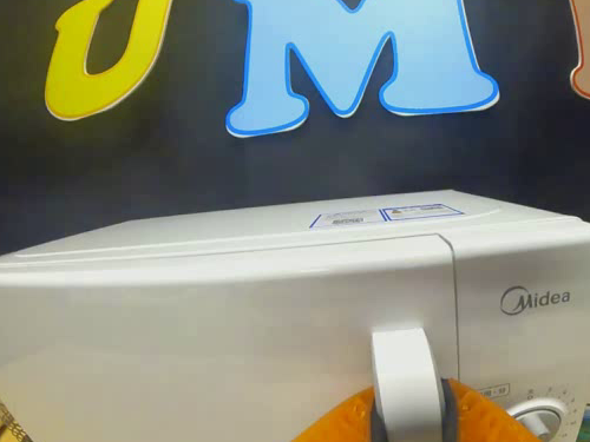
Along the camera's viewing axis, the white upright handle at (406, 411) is 10.6 cm out.
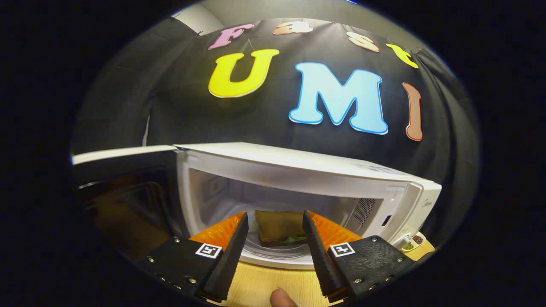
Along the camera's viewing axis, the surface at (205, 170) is 16.0 cm out.
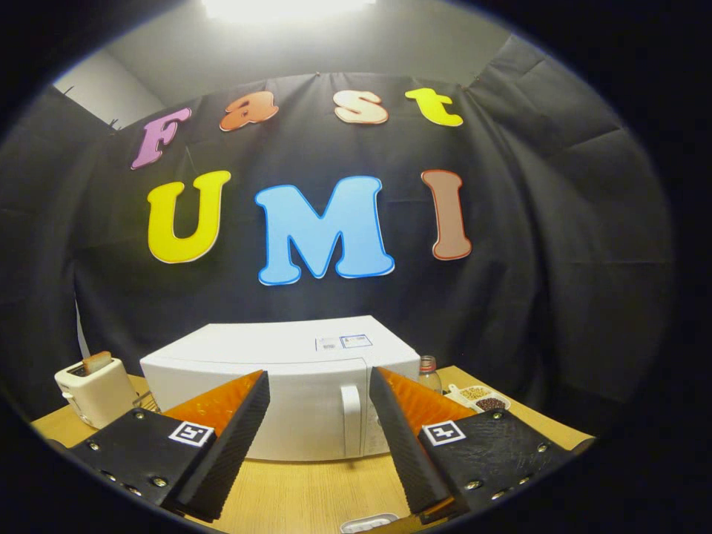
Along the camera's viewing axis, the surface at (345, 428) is 25.0 cm out.
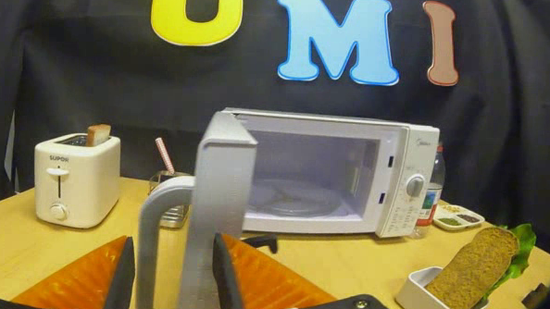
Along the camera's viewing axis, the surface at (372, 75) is 79.4 cm out.
